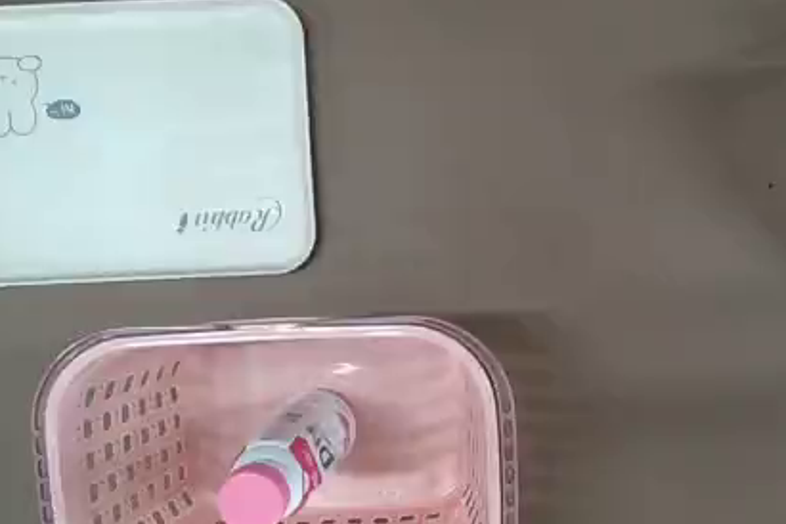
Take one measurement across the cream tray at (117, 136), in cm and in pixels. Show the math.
Real size ≈ 22.3 cm
Edges: (112, 0), (124, 279)
Size in pixels = √((124 − 112)² + (279 − 0)²) = 279 px
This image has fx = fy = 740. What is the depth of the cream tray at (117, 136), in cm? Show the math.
Distance from the camera = focal length × real size / size in pixels = 740 × 22.3 / 279 = 59.1 cm
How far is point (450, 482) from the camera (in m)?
0.635
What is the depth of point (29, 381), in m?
0.630
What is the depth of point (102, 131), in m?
0.603
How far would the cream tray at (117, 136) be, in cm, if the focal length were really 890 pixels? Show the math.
Distance from the camera = focal length × real size / size in pixels = 890 × 22.3 / 279 = 71.1 cm
